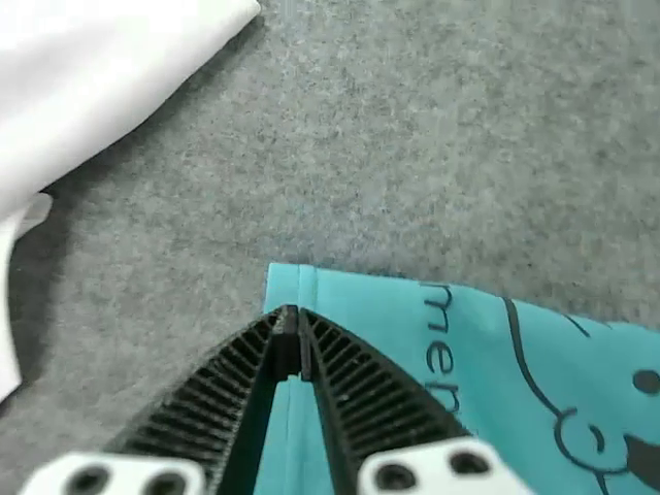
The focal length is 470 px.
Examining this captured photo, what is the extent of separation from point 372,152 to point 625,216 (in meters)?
0.107

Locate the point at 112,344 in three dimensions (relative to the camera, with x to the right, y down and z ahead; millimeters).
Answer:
(-84, 41, 193)

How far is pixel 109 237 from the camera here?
0.198m

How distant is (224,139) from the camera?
0.661 feet

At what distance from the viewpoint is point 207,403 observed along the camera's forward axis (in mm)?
92

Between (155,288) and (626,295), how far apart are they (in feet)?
0.630

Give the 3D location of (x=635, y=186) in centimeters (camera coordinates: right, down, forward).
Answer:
(13.1, -2.4, 19.5)

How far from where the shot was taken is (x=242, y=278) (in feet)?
0.638

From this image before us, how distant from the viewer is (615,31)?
0.665 feet

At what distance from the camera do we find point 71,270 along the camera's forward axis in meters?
0.197

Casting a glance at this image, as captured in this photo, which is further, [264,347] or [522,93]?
[522,93]

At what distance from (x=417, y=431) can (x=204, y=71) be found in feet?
0.578

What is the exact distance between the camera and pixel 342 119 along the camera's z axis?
0.201 m

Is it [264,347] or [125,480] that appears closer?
[125,480]

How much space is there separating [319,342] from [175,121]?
0.437 ft

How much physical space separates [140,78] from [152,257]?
0.074m

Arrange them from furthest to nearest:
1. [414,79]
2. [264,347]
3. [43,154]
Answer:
[414,79] → [43,154] → [264,347]

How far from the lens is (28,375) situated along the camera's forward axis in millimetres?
192

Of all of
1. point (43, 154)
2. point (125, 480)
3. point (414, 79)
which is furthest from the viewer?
point (414, 79)

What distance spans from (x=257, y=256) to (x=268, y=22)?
4.07 inches

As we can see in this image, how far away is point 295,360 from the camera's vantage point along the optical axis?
0.394 ft

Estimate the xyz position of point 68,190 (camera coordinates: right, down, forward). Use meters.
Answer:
(-0.107, -0.023, 0.201)

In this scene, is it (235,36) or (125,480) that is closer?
(125,480)
